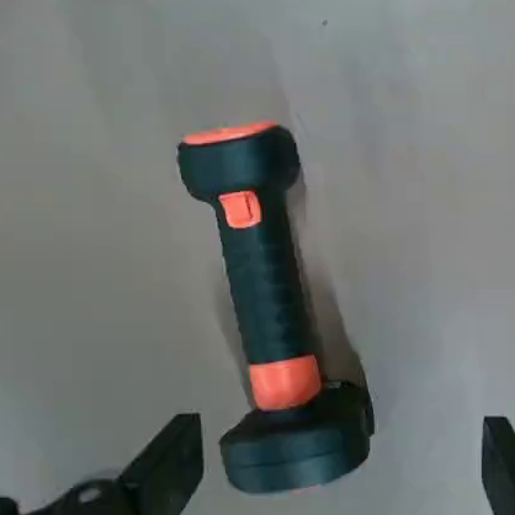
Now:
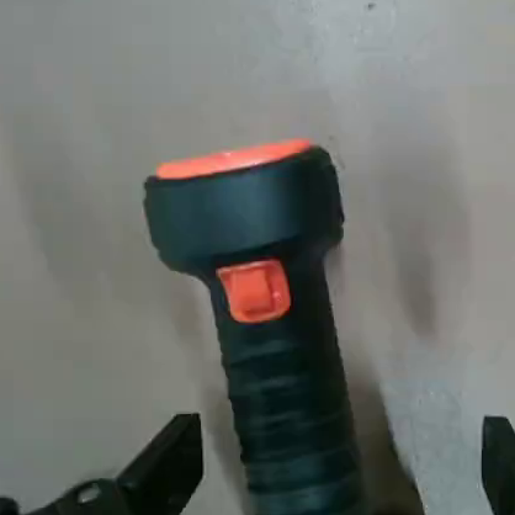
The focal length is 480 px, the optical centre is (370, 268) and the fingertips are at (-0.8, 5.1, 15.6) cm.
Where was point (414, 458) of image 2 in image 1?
[357, 341]
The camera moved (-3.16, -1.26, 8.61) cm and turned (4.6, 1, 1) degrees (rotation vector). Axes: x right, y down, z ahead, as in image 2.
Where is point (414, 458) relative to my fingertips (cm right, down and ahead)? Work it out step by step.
In image 1: (357, 341)
Lens distortion: small
Without the rotation = (357, 341) rotated by (-4.6, -1, -1) degrees = (350, 381)
Parallax in y = 381 - 458 = -77 px
Pixels from centre = 381 - 268 = 113 px
Depth = (focal length * move down - pixels from centre * move ahead) / parallax = (480 * (-1.26) - 113 * 8.61) / (-77) = (-604.8 - 972.93) / (-77) = -1577.73 / (-77) = 20.5 cm
Right of the camera = (x - centre x) * depth / focal length = (414 - 370) * 20.5 / 480 = 1.9 cm
Down from the camera = (y - centre y) * depth / focal length = (458 - 268) * 20.5 / 480 = 8.1 cm
From the fingertips = (right, down, depth) - fingertips = (1.9, 8.1, 20.5) - (-0.8, 5.1, 15.6) = (2.7, 3.0, 4.9) cm
Between the fingers? no
